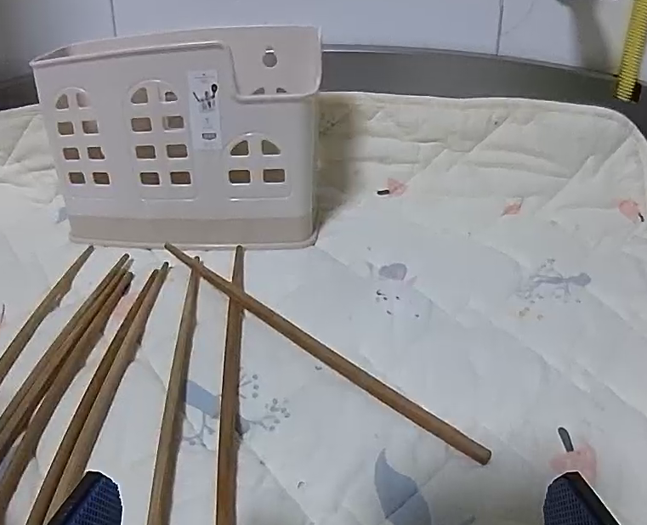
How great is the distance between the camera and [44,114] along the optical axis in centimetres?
31.8

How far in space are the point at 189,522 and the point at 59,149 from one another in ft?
0.889

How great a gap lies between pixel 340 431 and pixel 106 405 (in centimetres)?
11.6

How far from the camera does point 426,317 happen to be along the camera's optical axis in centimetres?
29.5

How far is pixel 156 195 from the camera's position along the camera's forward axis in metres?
0.340

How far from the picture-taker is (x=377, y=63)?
0.402m

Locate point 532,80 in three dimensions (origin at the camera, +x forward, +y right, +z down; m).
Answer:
(0.396, 0.172, -0.156)

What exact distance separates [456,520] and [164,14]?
1.405ft

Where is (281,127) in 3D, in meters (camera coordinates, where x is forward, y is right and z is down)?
(0.313, -0.025, -0.083)

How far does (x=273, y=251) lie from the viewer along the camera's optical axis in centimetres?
35.5

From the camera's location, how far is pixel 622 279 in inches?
12.78

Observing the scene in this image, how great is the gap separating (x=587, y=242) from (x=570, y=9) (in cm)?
20.6

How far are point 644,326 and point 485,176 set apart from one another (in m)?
0.182

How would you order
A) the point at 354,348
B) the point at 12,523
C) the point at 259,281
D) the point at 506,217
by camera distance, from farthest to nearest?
1. the point at 506,217
2. the point at 259,281
3. the point at 354,348
4. the point at 12,523

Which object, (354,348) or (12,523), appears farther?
(354,348)

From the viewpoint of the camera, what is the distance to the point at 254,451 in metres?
0.218

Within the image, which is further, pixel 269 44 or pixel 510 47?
pixel 510 47

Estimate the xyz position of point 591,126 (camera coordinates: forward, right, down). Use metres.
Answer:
(0.397, 0.226, -0.123)

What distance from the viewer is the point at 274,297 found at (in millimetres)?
312

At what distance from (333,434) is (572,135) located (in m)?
0.328

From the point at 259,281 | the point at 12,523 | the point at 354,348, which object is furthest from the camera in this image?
the point at 259,281

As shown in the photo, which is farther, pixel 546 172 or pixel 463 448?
pixel 546 172

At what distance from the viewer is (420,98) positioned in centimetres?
40.6
